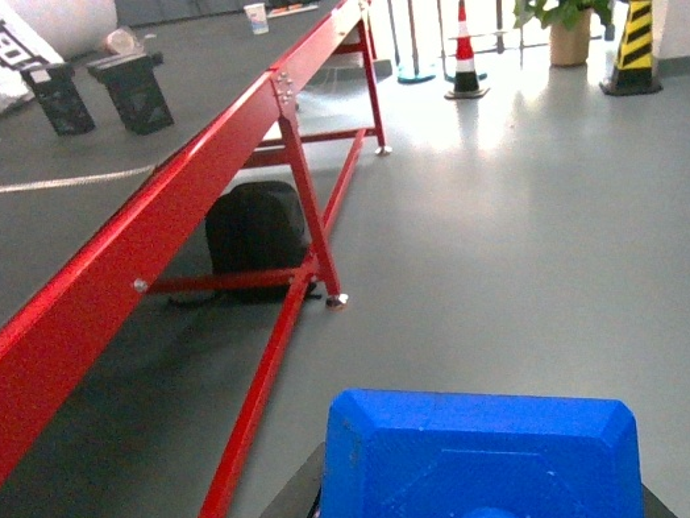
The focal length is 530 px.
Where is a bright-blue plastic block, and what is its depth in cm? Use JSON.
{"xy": [479, 513], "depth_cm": 6.5}
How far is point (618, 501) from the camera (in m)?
0.066
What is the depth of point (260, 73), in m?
1.354
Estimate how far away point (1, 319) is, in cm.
59.2
